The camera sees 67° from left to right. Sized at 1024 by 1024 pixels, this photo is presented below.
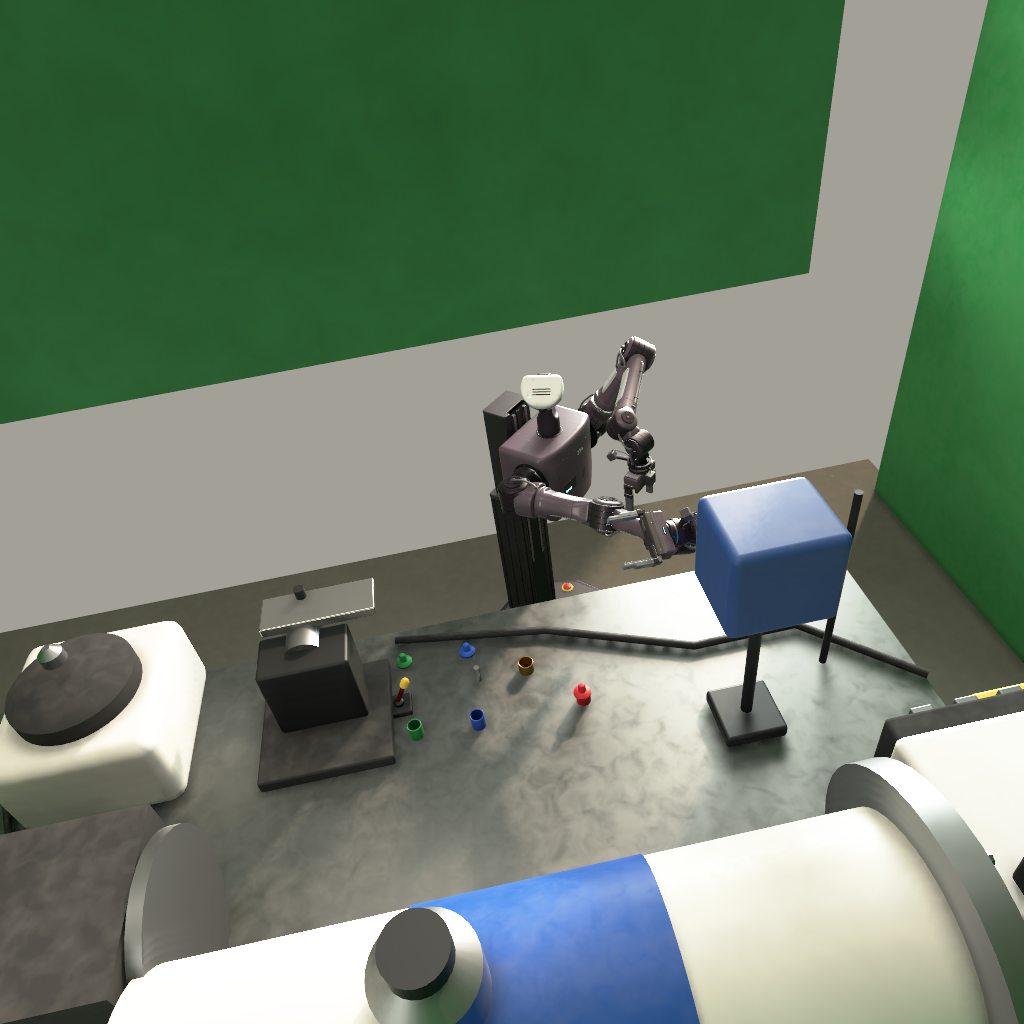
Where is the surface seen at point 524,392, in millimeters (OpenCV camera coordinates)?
(36, -347, 2258)

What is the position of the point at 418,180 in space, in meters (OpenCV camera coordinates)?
(-0.580, -2.055, 4.824)

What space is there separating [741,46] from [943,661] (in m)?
3.751

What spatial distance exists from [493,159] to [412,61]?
0.710 m

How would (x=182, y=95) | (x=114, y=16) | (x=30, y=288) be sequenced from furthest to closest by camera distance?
(x=30, y=288) → (x=182, y=95) → (x=114, y=16)

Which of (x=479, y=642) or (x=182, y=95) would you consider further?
(x=182, y=95)

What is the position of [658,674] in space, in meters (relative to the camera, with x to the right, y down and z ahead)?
(0.409, 0.454, 2.174)

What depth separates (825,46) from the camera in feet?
15.509

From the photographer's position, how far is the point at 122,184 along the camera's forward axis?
179.80 inches

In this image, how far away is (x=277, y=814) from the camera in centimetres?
198.4

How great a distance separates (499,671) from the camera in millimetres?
2248

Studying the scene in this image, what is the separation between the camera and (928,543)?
3432mm

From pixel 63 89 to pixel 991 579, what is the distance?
5.159 metres

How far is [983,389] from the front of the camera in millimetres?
2884

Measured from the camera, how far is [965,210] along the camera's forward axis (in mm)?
2792

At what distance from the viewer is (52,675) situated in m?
1.979

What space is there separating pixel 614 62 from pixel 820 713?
409.1 cm

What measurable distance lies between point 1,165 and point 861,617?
16.406 ft

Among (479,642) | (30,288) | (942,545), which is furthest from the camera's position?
(30,288)

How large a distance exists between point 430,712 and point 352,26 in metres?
3.899

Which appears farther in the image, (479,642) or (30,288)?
(30,288)

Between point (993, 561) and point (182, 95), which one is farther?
point (182, 95)

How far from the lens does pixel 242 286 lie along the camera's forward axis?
16.577ft
